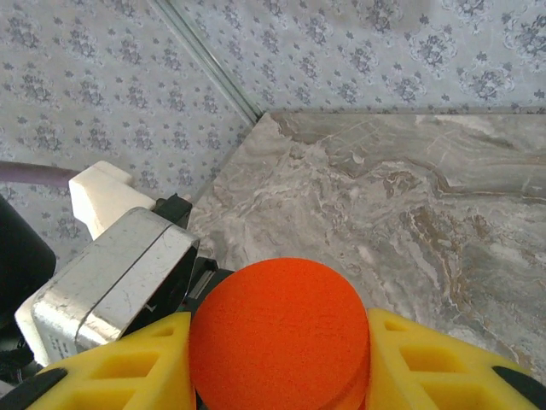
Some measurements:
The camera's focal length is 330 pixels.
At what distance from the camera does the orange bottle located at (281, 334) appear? Roughly 7.8 cm
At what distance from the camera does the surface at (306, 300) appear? Roughly 8.4 cm
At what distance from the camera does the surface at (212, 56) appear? Roughly 76.0 cm
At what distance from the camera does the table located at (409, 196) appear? Roughly 45.7 cm
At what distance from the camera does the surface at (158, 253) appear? Roughly 9.1 cm
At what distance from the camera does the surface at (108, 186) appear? Roughly 11.5 cm
